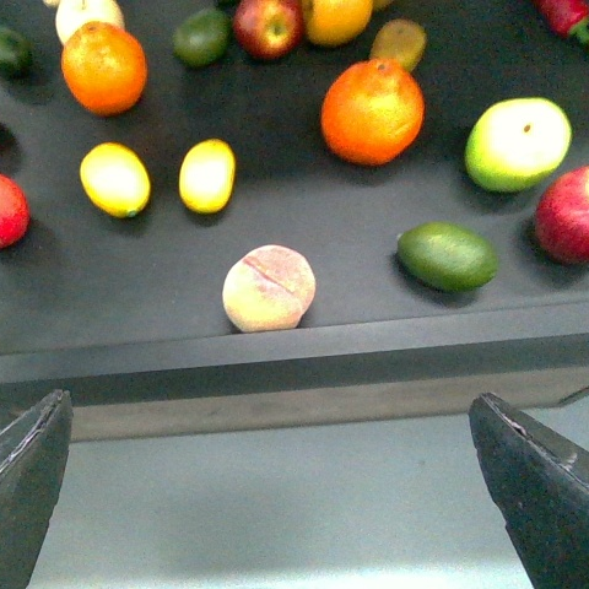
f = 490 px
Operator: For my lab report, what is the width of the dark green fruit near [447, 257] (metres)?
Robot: 0.057 m
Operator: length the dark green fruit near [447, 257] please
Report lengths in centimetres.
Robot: 8.0 cm
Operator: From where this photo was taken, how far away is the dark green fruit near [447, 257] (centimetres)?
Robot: 39.5 cm
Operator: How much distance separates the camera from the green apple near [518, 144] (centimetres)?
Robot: 41.9 cm
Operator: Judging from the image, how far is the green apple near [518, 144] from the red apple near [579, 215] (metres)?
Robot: 0.083 m
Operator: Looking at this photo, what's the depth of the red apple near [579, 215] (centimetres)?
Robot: 38.0 cm
